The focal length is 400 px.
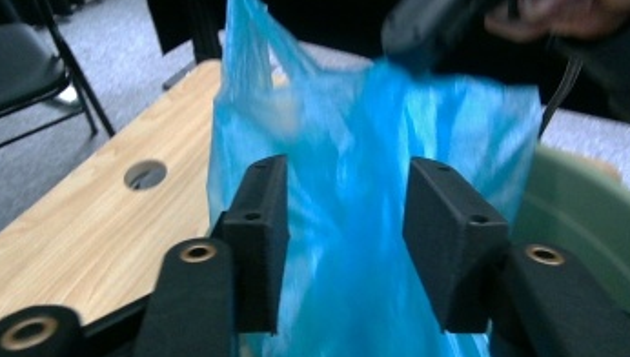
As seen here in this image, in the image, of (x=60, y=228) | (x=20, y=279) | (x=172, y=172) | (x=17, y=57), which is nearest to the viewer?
(x=20, y=279)

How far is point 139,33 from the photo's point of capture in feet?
6.427

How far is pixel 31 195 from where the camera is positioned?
1244 mm

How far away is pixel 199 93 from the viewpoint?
1.903ft

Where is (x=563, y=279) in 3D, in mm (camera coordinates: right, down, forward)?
(38, 16, 61)

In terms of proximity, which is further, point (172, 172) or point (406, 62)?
point (172, 172)

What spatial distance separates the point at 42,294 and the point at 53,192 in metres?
0.135

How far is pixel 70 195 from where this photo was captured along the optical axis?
1.468 feet

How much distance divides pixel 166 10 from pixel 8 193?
2.658 feet

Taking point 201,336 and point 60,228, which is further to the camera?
point 60,228

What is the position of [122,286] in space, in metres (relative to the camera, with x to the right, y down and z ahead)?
(-0.182, 0.102, 0.371)

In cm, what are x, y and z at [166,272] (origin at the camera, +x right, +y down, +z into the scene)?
(-2.4, 1.5, 6.4)

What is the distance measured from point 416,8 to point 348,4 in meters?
1.273

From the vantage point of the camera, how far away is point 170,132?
1.712ft

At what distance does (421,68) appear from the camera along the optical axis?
0.162 metres

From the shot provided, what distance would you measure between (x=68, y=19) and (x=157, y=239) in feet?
7.317

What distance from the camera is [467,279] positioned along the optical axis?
0.242 ft

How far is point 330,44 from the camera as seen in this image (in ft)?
4.868

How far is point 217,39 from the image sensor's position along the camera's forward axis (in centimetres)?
155.8

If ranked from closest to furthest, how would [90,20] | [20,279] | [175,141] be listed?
1. [20,279]
2. [175,141]
3. [90,20]

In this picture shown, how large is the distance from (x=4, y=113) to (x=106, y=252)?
738 mm

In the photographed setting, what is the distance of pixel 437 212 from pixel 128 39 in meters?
2.181

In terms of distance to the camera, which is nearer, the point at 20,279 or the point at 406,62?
the point at 406,62
